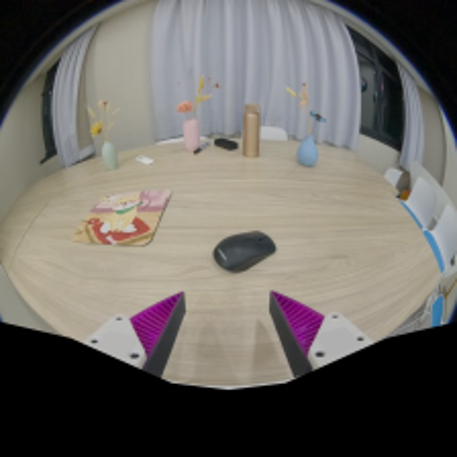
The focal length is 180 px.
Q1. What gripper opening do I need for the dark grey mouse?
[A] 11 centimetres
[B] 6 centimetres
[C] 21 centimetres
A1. B

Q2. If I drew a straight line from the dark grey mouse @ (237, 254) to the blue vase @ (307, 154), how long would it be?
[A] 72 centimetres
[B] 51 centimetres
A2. B

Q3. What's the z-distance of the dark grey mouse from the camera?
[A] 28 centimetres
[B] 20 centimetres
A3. A

